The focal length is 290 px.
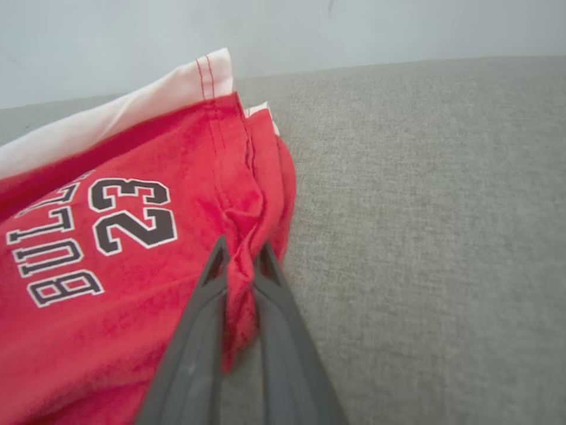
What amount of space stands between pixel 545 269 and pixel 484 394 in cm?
4.3

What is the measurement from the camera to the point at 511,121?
0.137m

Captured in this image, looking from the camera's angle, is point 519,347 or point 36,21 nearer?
point 519,347

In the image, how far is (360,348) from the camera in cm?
7.6

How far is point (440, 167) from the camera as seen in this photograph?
0.117 meters

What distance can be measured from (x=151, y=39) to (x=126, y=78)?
0.271 feet

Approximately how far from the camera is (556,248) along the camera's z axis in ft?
0.307

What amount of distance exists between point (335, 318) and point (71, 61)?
1.691 feet

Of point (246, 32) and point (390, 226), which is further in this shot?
point (246, 32)

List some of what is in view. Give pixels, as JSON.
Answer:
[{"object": "garment", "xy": [123, 248]}]

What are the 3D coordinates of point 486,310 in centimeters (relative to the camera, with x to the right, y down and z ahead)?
(5.4, 2.6, 8.2)

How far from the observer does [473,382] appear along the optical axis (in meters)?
0.071

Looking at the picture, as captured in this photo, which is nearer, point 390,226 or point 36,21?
point 390,226

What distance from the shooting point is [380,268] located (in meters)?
0.090

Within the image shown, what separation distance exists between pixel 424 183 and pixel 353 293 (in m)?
0.053

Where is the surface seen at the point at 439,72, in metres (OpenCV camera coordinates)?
(0.090, -0.081, 0.175)

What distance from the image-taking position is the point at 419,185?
111mm

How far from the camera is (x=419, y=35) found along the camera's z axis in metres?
0.304
